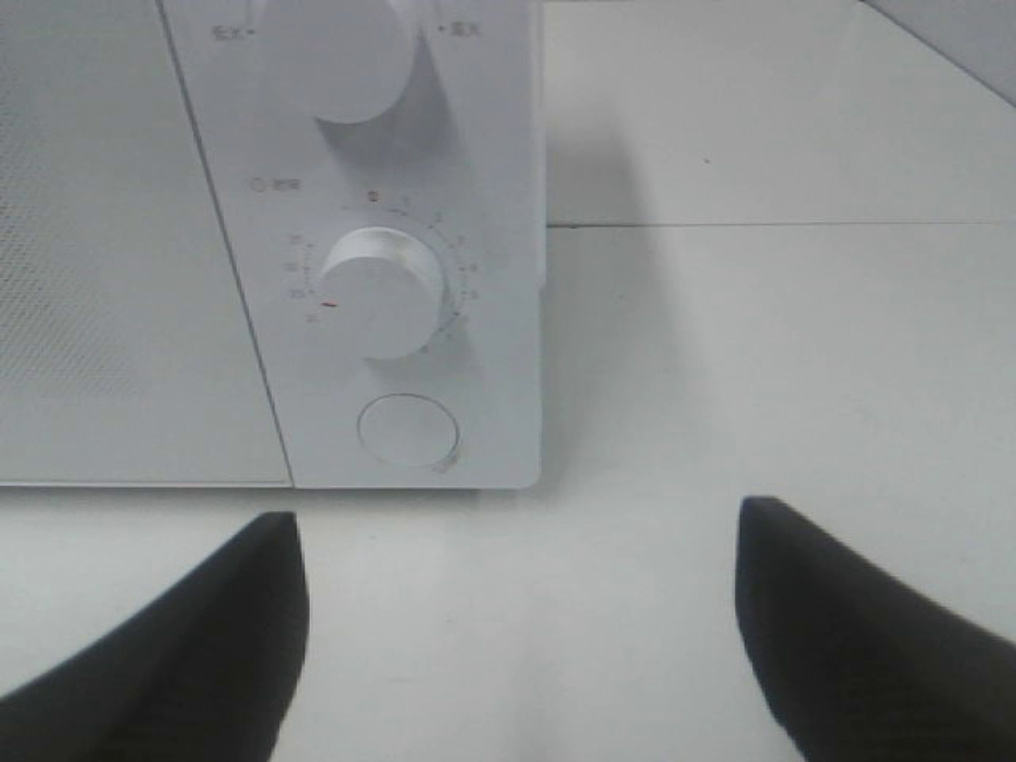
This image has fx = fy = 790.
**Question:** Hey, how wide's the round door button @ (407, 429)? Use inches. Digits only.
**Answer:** 1.4

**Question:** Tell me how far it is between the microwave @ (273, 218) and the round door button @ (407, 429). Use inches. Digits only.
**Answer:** 3.5

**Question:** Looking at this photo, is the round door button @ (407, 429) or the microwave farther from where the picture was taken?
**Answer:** round door button

